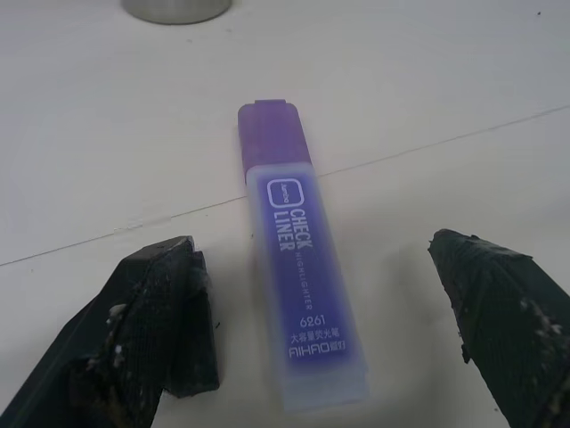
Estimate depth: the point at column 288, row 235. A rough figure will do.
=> Looks like 109 mm.
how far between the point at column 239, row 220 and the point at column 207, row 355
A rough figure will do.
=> That's roughly 50 mm.
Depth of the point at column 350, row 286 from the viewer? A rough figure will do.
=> Looks like 118 mm.
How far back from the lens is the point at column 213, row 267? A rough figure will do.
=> Roughly 119 mm from the viewpoint.
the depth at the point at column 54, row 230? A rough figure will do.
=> Estimated at 125 mm.
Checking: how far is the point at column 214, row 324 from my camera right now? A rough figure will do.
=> The camera is 108 mm from the point at column 214, row 324.
